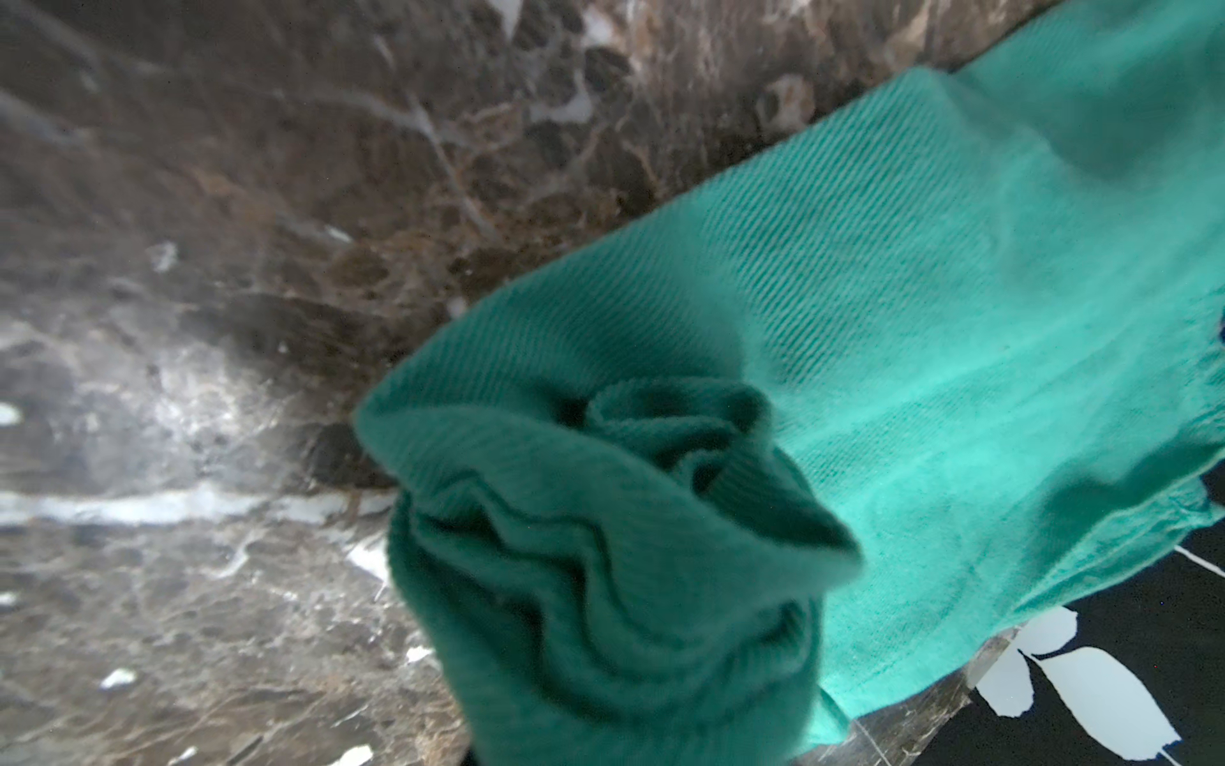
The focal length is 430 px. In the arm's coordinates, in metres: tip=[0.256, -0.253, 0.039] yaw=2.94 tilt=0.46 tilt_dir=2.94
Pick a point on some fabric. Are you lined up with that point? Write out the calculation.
Fabric: at (887, 360)
Where the gripper would land: (562, 533)
Offset right in the image ≈ 0.077 m
Offset up in the image ≈ 0.043 m
Image right, in the arm's axes = (cos(yaw), sin(yaw)) = (cos(2.94), sin(2.94)) = (-0.980, 0.200)
Image up, in the arm's axes = (-sin(yaw), cos(yaw)) = (-0.200, -0.980)
Move = offset right × image right + offset up × image up = 0.077 × (-0.980, 0.200) + 0.043 × (-0.200, -0.980) = (-0.084, -0.027) m
Goal = tip + move = (0.256, -0.253) + (-0.084, -0.027) = (0.172, -0.280) m
Distance to move = √((-0.084)² + (-0.027)²) = 0.088 m
Lined up (within 0.02 m)? 0.088 ≥ 0.02, so no
